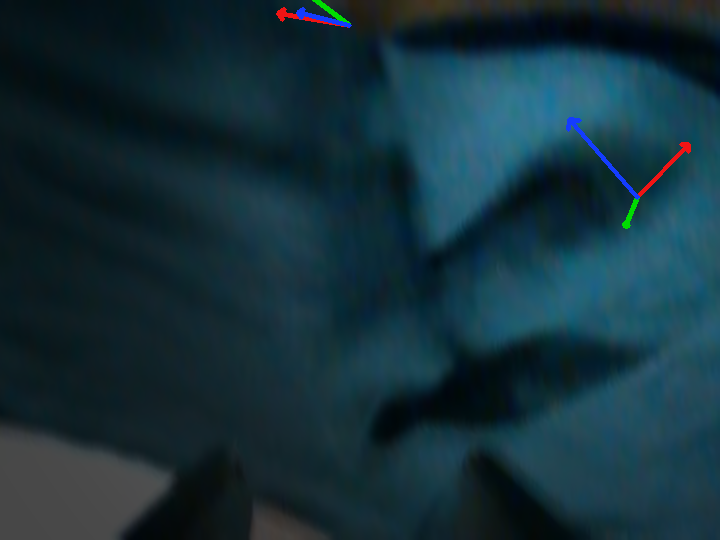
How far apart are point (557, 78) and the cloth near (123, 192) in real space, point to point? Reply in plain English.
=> The distance is about 5.0 inches.
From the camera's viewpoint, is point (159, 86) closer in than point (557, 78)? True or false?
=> False.
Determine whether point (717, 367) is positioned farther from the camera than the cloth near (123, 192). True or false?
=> False.
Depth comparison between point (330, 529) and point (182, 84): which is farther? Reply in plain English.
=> I'd go with point (330, 529).
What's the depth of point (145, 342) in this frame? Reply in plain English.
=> I'd say 8.8 inches.
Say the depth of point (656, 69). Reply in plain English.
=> Somewhere near 5.0 inches.
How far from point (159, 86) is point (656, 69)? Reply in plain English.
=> Close to 4.6 inches.
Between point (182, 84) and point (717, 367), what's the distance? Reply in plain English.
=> The distance is about 6.1 inches.
